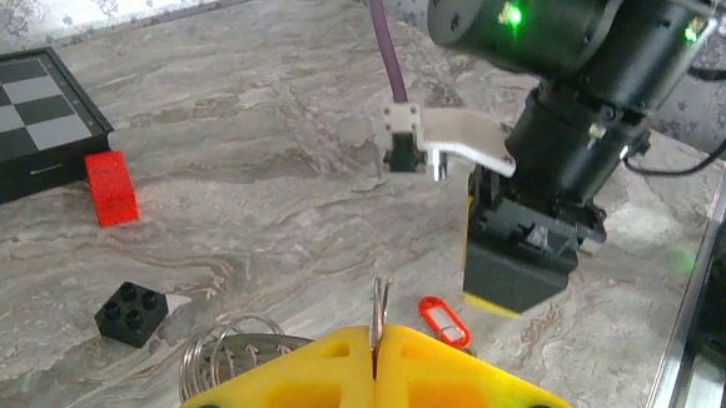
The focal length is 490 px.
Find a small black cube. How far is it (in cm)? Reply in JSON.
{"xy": [135, 309], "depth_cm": 31.5}
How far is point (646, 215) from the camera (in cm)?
49.9
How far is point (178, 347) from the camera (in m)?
0.320
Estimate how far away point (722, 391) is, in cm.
35.3
